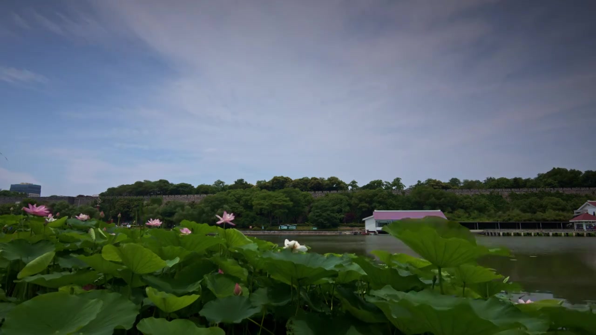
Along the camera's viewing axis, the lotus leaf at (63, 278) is 1.87 m out.
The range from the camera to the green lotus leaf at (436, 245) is 1.85 m.
